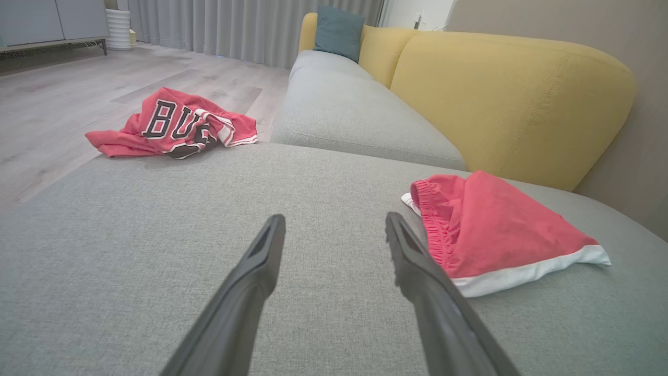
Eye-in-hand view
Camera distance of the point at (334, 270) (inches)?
Estimated at 9.3 in.

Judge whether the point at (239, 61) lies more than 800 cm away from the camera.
no

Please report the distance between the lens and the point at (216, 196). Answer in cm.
The depth is 29.3 cm.

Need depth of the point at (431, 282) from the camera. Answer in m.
About 0.072 m from the camera.

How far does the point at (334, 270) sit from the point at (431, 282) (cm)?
Estimated: 17.3 cm.

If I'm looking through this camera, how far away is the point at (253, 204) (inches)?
Depth: 11.5 in.

